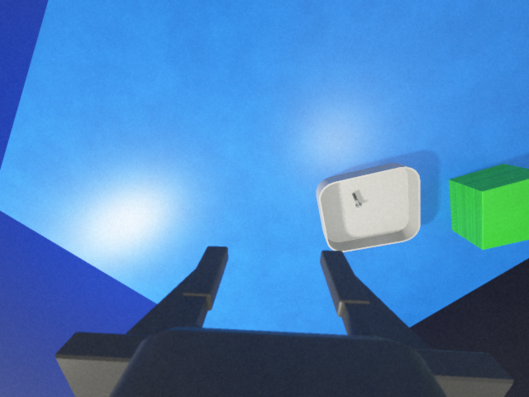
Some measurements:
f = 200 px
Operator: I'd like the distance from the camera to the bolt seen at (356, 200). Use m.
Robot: 0.32
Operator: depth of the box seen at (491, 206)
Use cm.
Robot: 26
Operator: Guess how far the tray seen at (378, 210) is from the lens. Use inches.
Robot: 13
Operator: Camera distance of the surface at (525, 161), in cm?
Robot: 29
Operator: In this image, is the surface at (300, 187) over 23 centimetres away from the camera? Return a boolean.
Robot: True
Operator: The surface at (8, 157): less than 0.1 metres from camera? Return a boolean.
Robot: False
